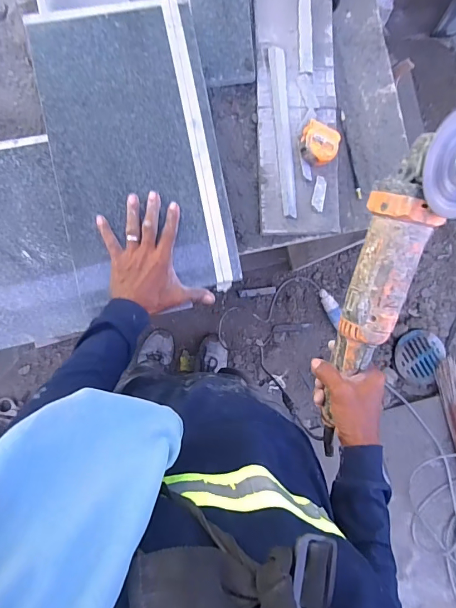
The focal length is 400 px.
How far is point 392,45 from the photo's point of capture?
1590 millimetres

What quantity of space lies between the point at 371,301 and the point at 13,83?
2.055ft

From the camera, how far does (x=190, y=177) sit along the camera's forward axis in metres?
0.606

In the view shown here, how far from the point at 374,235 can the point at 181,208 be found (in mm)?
282

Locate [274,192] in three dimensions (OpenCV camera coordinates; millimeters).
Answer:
(74, -179, 652)

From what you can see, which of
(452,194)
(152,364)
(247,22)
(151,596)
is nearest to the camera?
(151,596)

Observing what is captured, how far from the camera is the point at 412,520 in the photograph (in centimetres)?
142.8

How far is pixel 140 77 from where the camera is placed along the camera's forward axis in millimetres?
592

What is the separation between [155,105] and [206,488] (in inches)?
21.09

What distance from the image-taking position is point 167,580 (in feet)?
0.612

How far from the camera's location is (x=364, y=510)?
1.492 ft

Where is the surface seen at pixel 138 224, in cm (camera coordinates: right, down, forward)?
(-13.1, -11.6, 57.9)

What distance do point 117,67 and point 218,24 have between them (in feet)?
0.585

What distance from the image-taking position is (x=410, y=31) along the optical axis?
1572 mm

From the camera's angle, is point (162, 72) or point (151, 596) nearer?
point (151, 596)

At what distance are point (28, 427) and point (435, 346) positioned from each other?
151.6 cm

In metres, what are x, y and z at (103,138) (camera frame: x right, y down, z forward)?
(-0.184, -0.244, 0.585)

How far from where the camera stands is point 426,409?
1.449 m

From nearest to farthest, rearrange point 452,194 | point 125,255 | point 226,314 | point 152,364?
1. point 452,194
2. point 125,255
3. point 152,364
4. point 226,314

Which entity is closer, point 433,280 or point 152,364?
point 152,364

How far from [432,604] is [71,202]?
5.702ft

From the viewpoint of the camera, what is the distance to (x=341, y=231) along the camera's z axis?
676 mm

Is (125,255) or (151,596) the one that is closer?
(151,596)
